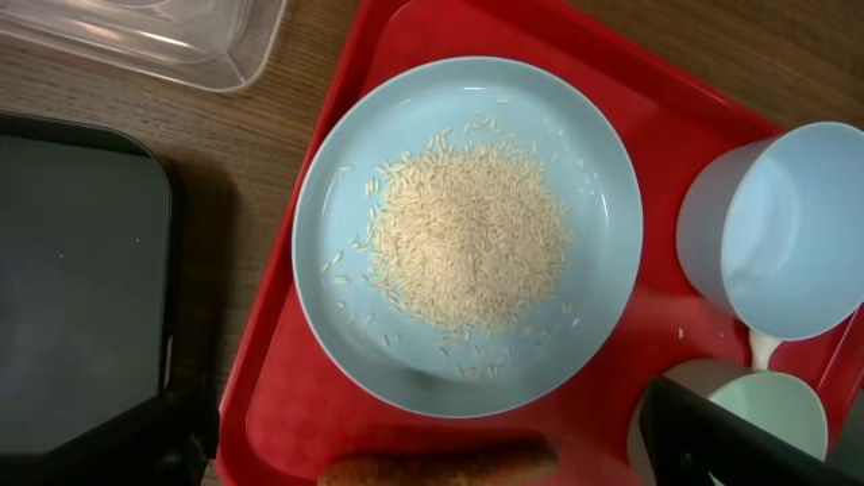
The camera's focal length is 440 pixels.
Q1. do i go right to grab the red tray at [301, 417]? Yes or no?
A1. no

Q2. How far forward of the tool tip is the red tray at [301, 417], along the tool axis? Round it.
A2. 4 in or so.

